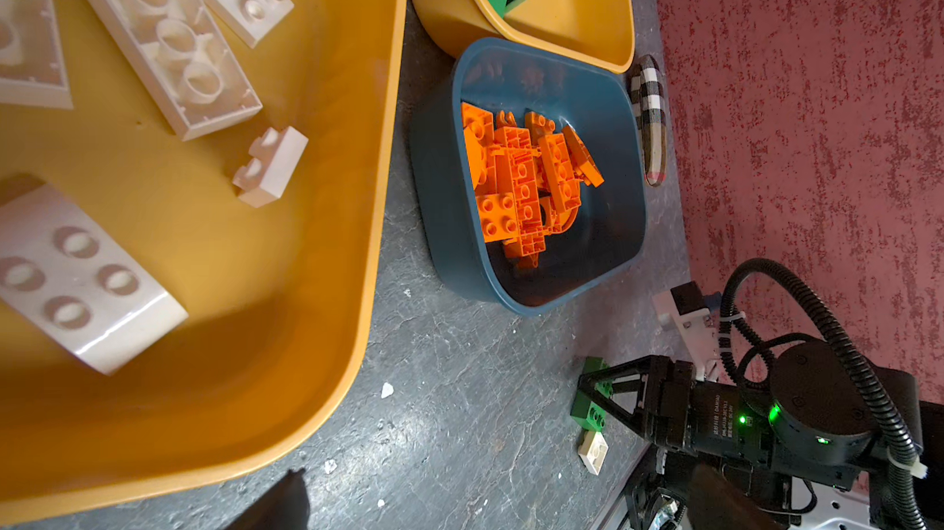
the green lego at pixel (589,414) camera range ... 387 mm
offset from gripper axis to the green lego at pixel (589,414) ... 91 mm right; 208 mm down
